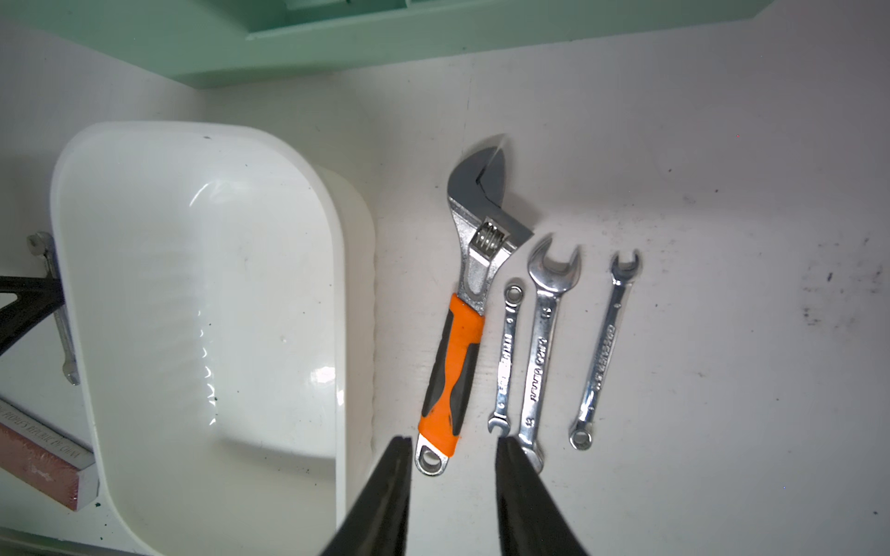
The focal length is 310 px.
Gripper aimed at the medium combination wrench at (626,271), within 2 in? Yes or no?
No
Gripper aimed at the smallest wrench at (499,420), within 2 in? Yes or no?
No
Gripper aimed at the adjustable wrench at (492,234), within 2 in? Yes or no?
Yes
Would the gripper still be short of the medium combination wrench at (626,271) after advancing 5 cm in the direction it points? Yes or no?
Yes
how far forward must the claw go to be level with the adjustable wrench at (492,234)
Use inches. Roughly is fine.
4
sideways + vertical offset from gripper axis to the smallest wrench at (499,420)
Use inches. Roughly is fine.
right 1, down 3
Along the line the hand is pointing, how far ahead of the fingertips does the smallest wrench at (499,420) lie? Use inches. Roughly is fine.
3
